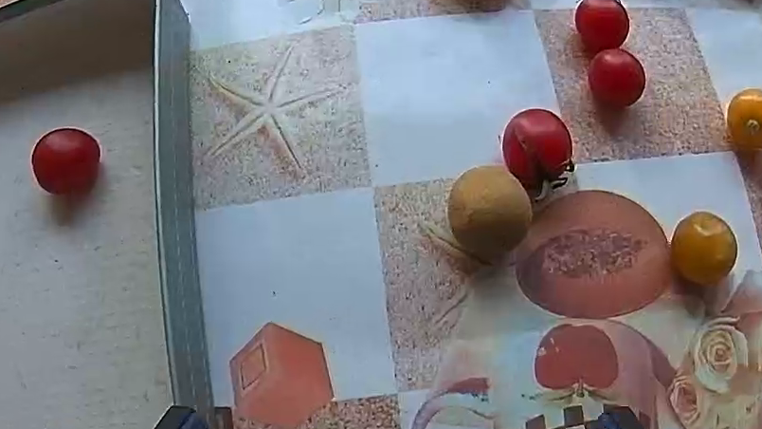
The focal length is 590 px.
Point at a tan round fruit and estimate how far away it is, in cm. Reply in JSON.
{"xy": [490, 210], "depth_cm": 16.3}
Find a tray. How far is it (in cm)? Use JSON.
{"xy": [22, 321], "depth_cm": 17.2}
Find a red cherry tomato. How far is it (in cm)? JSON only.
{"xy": [63, 158], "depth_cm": 16.9}
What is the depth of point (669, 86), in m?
0.195
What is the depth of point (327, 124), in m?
0.192
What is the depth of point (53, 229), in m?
0.180
